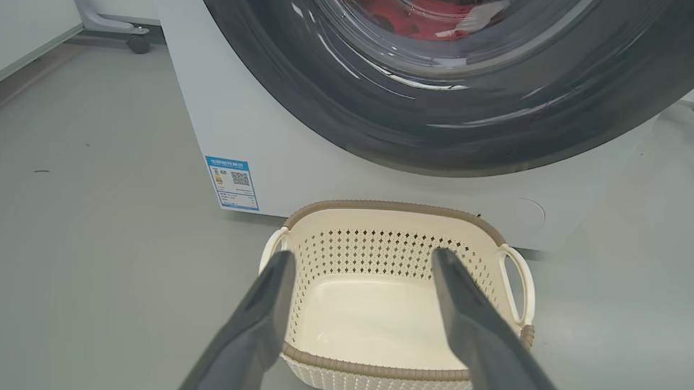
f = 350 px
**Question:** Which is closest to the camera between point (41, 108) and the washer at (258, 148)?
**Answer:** washer at (258, 148)

